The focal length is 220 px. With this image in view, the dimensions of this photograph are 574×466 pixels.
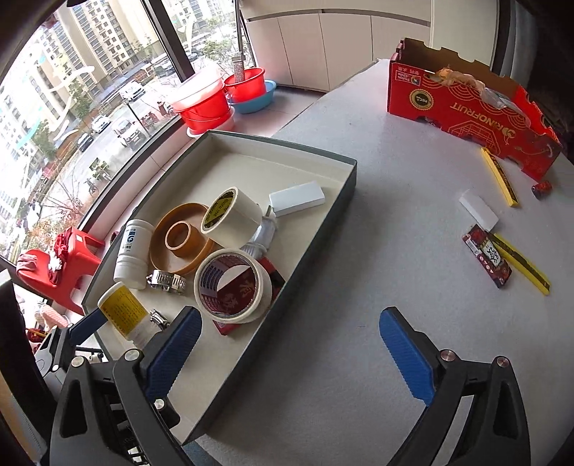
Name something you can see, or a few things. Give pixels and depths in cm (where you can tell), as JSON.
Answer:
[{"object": "shallow tray", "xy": [317, 229]}, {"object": "grey table", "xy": [360, 272], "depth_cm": 17.6}, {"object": "red carton", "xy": [468, 118]}]

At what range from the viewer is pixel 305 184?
0.694ft

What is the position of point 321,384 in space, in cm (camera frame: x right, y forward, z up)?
(2.6, 13.9, -11.5)

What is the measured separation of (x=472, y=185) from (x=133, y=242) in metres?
0.385

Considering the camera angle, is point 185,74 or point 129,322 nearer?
point 129,322

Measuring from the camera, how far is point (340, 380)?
0.452ft

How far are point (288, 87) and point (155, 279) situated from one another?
1.700 meters

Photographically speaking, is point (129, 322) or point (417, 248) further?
point (417, 248)

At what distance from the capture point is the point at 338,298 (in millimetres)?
170

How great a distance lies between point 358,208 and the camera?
20.6 cm

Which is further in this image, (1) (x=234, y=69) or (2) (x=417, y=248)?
(1) (x=234, y=69)

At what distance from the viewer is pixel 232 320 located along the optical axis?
0.134m

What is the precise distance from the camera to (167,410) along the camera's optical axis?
0.072 meters

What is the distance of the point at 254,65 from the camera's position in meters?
1.347

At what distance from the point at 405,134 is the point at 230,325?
0.990ft

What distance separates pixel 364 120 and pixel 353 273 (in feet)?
0.724

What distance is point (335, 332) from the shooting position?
0.157 metres

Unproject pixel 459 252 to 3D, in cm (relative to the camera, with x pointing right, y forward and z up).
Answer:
(16.2, 16.3, -1.6)
